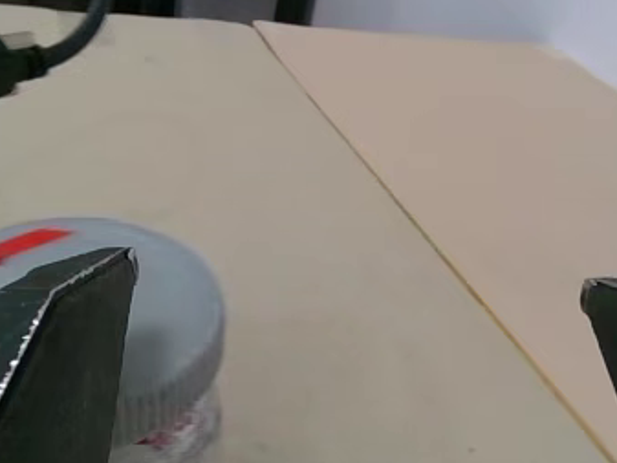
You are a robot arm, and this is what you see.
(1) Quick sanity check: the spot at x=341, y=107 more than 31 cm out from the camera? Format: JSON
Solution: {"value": true}
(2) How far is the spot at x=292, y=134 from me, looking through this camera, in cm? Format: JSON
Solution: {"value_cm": 54.4}
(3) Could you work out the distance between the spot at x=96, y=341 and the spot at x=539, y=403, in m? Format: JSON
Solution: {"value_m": 0.308}
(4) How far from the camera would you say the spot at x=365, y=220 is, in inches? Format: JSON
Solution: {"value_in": 18.3}
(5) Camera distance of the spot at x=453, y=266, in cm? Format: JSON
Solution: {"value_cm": 44.0}
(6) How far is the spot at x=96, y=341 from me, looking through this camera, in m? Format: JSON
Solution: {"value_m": 0.085}
